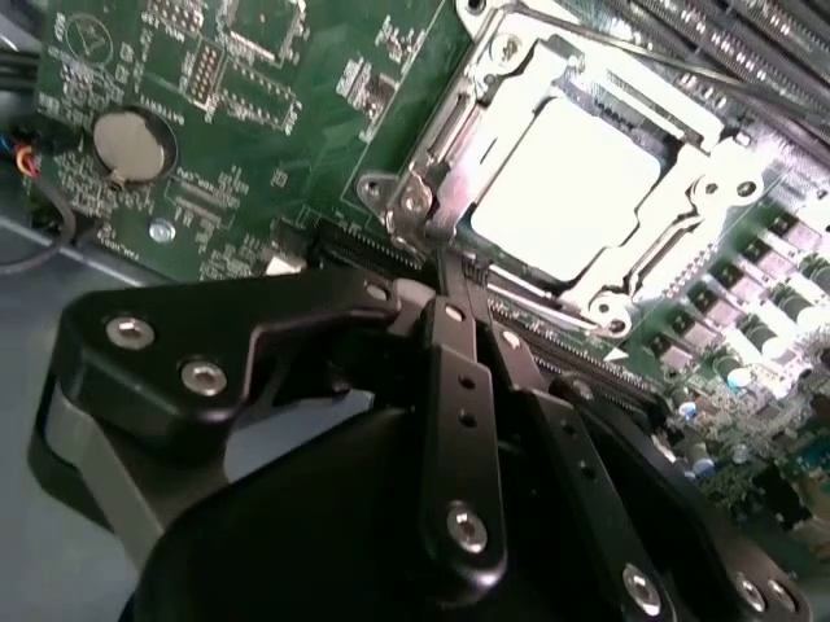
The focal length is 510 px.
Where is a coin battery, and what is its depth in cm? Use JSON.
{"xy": [131, 145], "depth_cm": 14.4}
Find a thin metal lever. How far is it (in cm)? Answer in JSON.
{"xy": [623, 46], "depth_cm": 12.9}
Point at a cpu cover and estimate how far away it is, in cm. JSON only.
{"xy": [712, 161], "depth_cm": 14.1}
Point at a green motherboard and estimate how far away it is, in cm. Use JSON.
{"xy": [261, 156], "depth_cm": 15.0}
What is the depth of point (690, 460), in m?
0.20
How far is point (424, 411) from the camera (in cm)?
8.3
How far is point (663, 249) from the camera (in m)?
0.15
